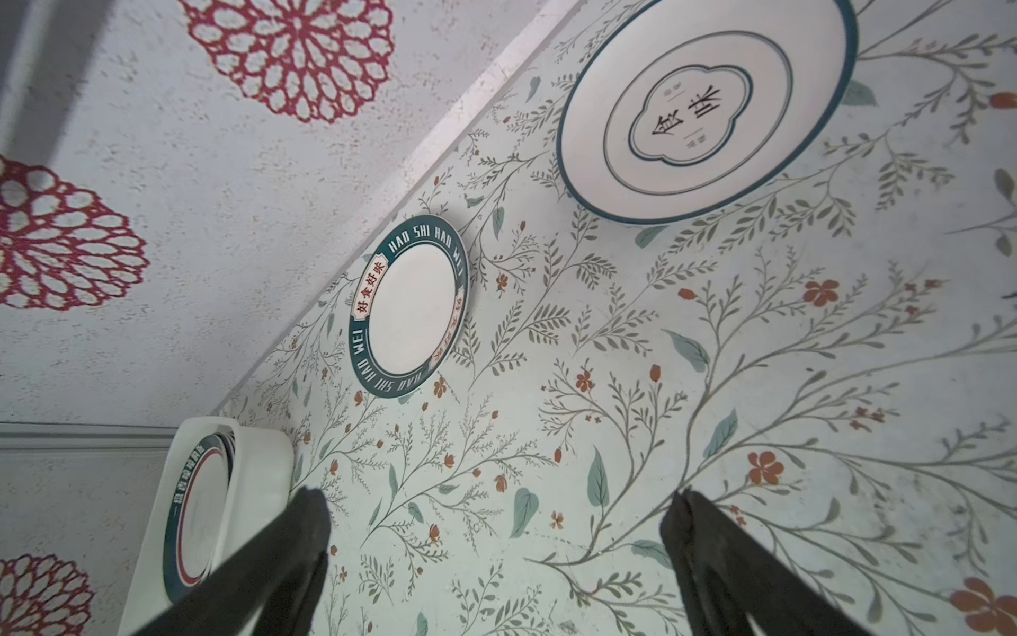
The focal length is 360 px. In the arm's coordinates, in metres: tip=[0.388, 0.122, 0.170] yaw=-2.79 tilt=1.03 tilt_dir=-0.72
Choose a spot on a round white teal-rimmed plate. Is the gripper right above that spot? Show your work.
Round white teal-rimmed plate: at (704, 96)
Where the gripper would land: (663, 483)
Offset right in the picture ≈ 0.067 m
Offset up in the picture ≈ 0.230 m
Picture right, in the arm's axes = (cos(yaw), sin(yaw)) = (cos(-2.79), sin(-2.79)) = (-0.939, -0.344)
Picture up, in the arm's axes = (-sin(yaw), cos(yaw)) = (0.344, -0.939)
Move = offset right × picture right + offset up × picture up = 0.067 × (-0.939, -0.344) + 0.230 × (0.344, -0.939) = (0.016, -0.239) m
Target = tip + move = (0.388, 0.122) + (0.016, -0.239) = (0.404, -0.117) m
Length of the move = √(0.016² + (-0.239)²) = 0.240 m
Lined up (within 0.02 m)? 0.240 ≥ 0.02, so no
